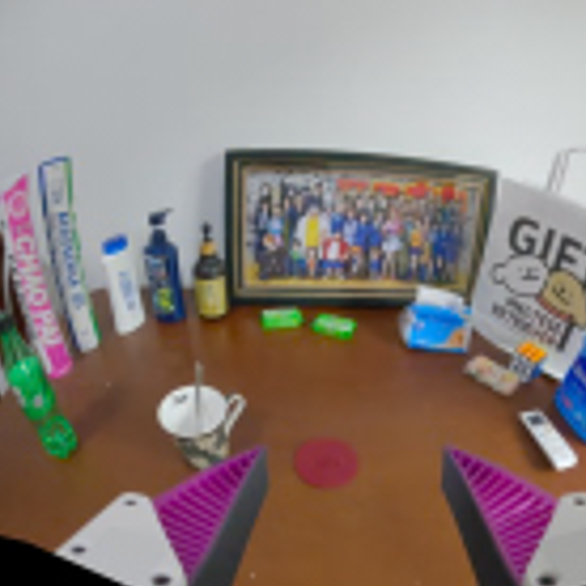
In this image, which is closer: the small round red coaster located at (329, 464) or the blue bowl located at (435, 320)?
a: the small round red coaster b: the blue bowl
a
The cup located at (197, 405) or point (447, 10), which one's closer?
a: point (447, 10) b: the cup located at (197, 405)
b
What depth would a depth sensor at the camera report for the white GIFT bag located at (558, 278)?
a: 0.568 meters b: 1.070 meters
a
Estimate depth: the round wooden table located at (371, 541).
a: 0.370 meters b: 0.581 meters c: 0.236 meters
a
In this picture, how far from the camera is point (490, 439)?
a: 0.498 meters b: 1.020 meters
a
